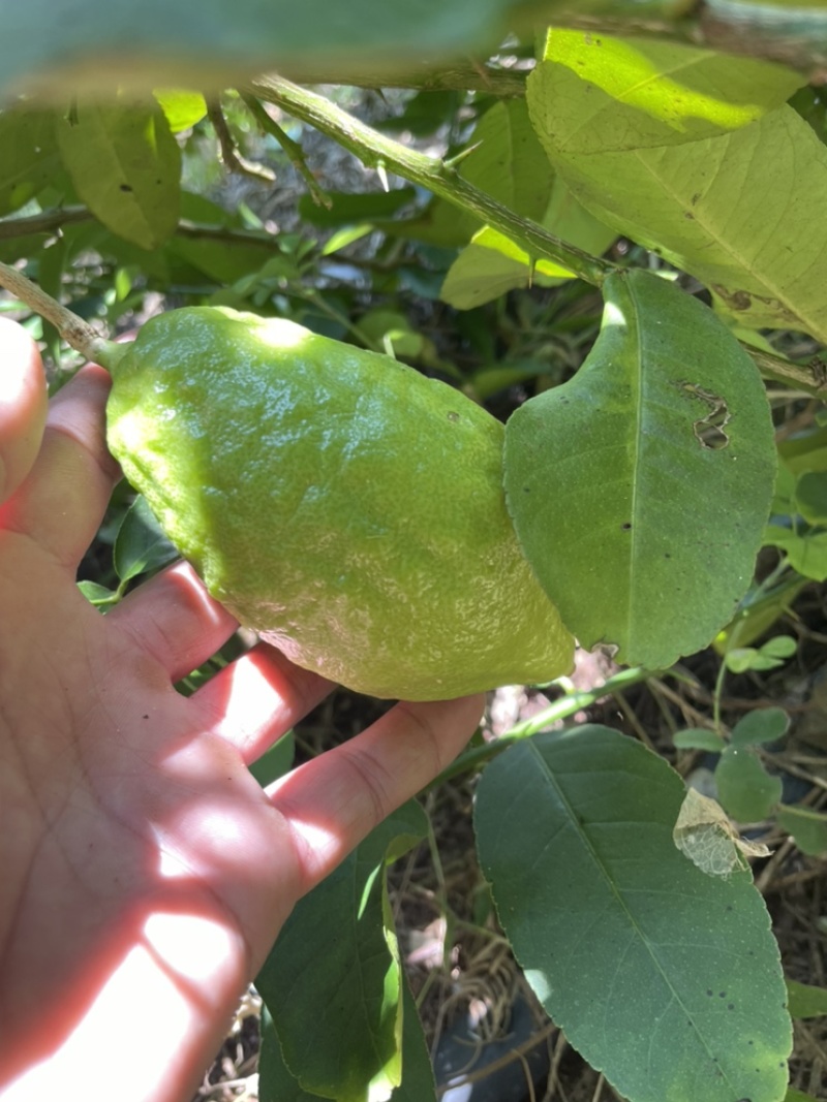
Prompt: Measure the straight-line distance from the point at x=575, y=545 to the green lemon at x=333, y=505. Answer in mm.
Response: about 52 mm

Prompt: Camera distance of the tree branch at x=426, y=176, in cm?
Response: about 27.7 cm

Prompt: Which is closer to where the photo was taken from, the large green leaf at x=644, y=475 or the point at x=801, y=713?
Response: the large green leaf at x=644, y=475

